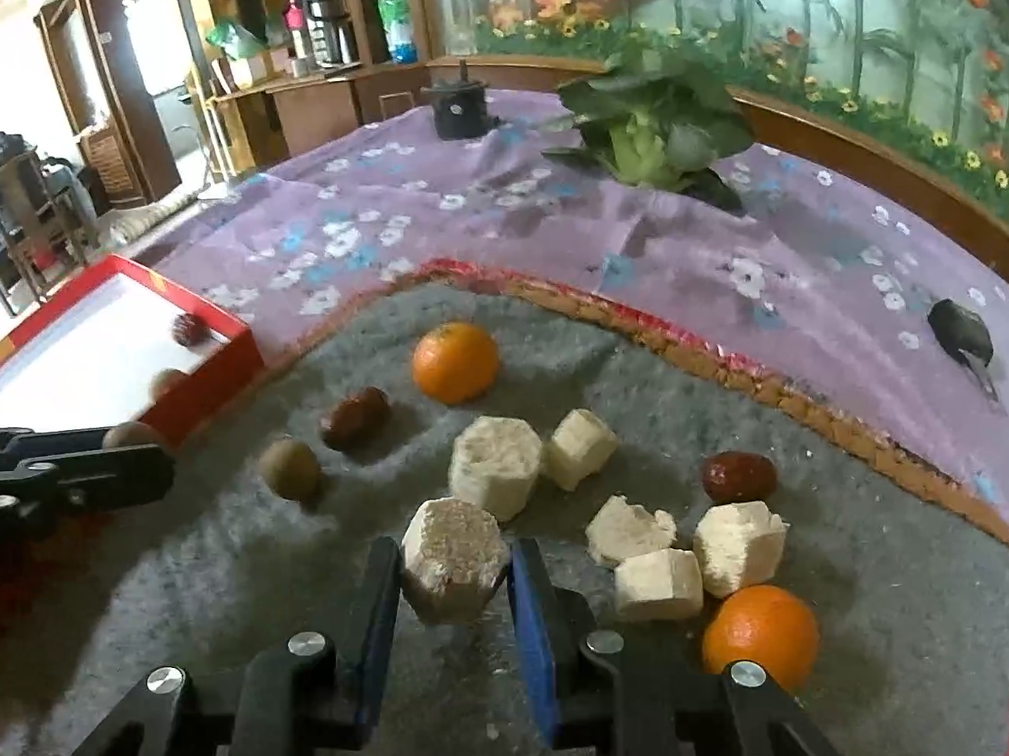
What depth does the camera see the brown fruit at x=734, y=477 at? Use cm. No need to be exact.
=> 14
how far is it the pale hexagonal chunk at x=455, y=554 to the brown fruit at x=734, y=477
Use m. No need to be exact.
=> 0.10
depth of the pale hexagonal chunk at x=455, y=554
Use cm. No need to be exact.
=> 11
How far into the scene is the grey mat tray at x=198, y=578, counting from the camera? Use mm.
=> 149
